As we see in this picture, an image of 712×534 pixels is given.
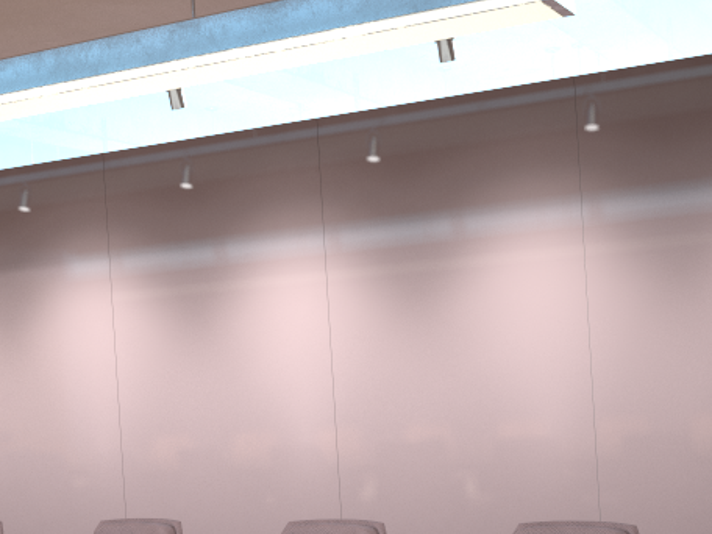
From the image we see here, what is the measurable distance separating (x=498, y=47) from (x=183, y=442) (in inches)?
121

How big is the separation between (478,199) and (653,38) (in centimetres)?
128

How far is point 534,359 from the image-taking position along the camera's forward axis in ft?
25.4

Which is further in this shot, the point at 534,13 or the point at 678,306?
the point at 678,306

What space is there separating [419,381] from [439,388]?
13cm

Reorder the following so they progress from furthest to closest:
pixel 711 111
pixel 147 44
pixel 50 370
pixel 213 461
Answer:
pixel 50 370 → pixel 213 461 → pixel 711 111 → pixel 147 44

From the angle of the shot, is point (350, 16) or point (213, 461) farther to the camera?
point (213, 461)

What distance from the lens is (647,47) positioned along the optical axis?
311 inches

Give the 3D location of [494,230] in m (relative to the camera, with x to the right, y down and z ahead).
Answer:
(0.77, -0.20, 7.86)

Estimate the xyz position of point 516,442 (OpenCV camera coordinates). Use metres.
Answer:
(0.89, 0.98, 7.75)

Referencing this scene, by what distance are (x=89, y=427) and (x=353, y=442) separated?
1.92 m

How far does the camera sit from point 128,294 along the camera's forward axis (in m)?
8.89

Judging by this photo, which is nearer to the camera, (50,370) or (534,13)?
(534,13)

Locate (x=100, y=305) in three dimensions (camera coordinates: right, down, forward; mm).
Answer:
(-1668, 247, 8976)

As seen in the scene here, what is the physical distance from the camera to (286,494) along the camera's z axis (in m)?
8.34

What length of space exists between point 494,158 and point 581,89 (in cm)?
59

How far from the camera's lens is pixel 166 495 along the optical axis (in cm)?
870

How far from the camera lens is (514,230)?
7816 millimetres

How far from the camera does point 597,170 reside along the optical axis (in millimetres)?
7637

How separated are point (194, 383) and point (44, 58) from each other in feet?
15.4

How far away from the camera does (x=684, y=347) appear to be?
24.3ft

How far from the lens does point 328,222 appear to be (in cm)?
830

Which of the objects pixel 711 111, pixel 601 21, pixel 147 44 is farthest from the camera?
pixel 601 21
